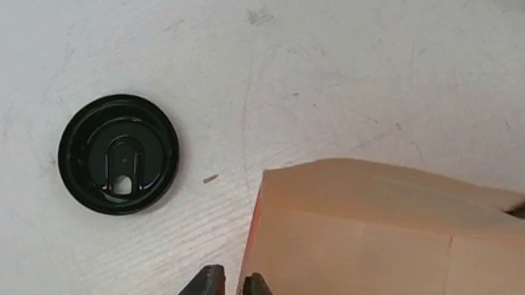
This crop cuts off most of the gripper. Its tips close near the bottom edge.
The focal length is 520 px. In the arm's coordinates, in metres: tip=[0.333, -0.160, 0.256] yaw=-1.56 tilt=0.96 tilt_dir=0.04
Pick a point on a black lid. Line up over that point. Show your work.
Black lid: at (119, 144)
Where the gripper would land: (262, 267)
Gap right in the picture ≈ -0.108 m
Gap up in the picture ≈ 0.092 m
Picture right, in the arm's axes = (cos(yaw), sin(yaw)) = (cos(-1.56), sin(-1.56)) = (0.011, -1.000)
Picture up, in the arm's axes = (-sin(yaw), cos(yaw)) = (1.000, 0.011)
Move = gap right × picture right + gap up × picture up = -0.108 × (0.011, -1.000) + 0.092 × (1.000, 0.011) = (0.091, 0.109) m
Target = tip + move = (0.333, -0.160) + (0.091, 0.109) = (0.424, -0.051) m
Distance to move = √(0.091² + 0.109²) = 0.142 m
Lined up to begin with (within 0.02 m)? 0.142 ≥ 0.02, so no
